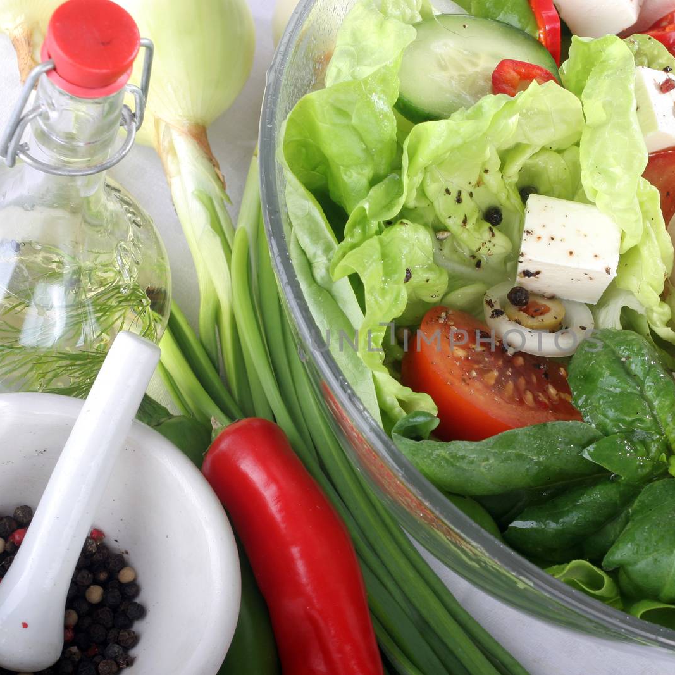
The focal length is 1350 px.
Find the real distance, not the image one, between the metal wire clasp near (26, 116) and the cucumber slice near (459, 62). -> Just about 0.121 meters.
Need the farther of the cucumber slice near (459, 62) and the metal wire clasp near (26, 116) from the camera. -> It would be the cucumber slice.
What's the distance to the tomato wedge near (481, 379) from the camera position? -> It's 0.353 meters away.
